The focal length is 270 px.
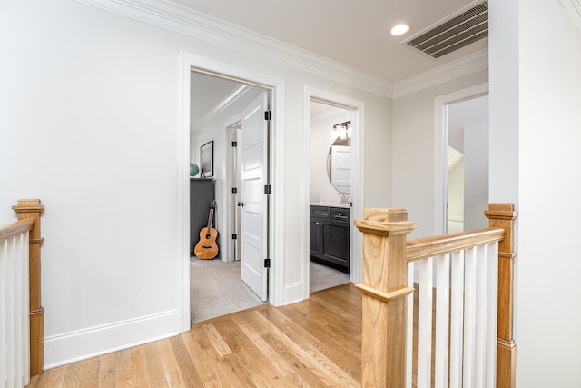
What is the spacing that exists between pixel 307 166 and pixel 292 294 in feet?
4.17

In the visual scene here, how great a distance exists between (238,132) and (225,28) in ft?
6.79

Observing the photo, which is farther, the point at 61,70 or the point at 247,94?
the point at 247,94

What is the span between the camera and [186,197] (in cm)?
210

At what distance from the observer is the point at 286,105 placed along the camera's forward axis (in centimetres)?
259

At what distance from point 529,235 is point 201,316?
238 cm

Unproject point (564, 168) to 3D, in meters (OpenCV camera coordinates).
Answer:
(1.86, -0.17, 1.84)

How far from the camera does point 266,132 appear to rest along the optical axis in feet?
8.73

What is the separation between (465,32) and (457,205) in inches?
156

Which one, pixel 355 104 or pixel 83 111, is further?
pixel 355 104

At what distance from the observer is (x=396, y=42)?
8.13 feet

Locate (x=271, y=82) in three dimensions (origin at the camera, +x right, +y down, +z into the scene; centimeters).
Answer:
(-17, -103, 249)

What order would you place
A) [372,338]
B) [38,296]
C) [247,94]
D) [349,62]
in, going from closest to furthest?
[372,338] < [38,296] < [349,62] < [247,94]

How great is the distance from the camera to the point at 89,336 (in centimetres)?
177

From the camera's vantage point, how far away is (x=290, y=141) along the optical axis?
2619 mm

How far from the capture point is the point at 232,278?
11.0 feet

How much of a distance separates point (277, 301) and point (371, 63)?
262 cm

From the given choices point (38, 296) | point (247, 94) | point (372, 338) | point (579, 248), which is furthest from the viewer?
point (247, 94)

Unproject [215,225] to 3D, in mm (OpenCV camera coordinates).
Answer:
(-1251, 531, 4523)

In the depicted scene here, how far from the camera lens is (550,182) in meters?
1.66

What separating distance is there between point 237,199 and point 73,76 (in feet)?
8.70

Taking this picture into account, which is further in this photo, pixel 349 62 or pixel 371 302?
pixel 349 62

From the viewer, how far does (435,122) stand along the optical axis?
3.07 m
